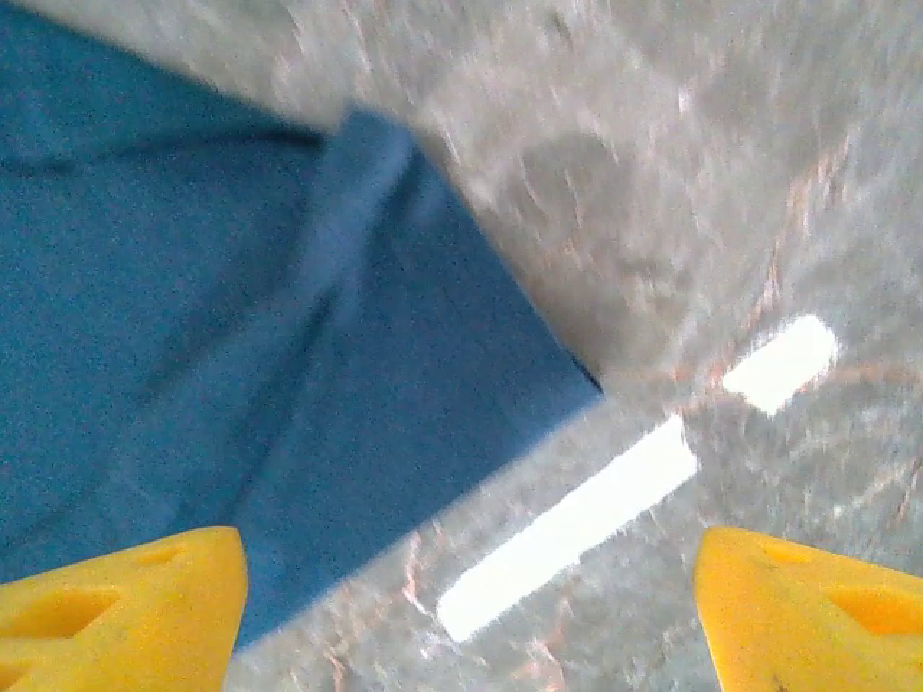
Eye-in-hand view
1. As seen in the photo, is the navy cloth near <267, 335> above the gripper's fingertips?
Yes.
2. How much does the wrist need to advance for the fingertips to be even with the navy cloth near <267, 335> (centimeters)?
10.0 centimeters ahead.
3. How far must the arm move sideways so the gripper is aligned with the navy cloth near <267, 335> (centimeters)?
Roughly 6.7 centimeters left for the navy cloth near <267, 335>.
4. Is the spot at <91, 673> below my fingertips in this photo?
Yes.
